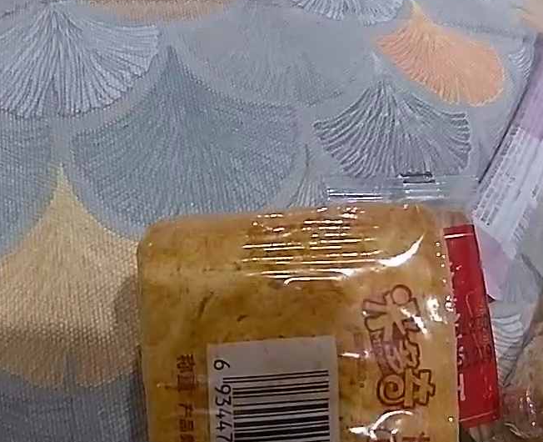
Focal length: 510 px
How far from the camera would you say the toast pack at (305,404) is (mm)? ~76mm
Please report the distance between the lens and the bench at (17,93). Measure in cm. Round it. ~12cm
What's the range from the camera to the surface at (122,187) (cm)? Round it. ~12cm
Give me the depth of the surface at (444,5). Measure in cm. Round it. ~19cm
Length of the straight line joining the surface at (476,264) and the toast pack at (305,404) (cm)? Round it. ~7cm
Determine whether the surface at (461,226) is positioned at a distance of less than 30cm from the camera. Yep
